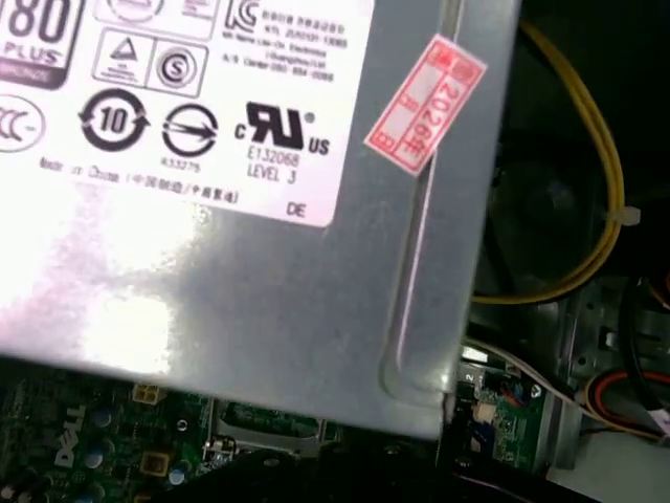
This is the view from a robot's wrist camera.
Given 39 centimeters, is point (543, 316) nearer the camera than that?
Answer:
yes
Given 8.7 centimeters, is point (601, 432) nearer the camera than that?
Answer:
no
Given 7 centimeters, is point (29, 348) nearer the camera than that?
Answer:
yes
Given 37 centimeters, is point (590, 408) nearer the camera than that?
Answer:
yes
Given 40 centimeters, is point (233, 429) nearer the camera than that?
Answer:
yes
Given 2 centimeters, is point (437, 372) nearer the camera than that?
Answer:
no
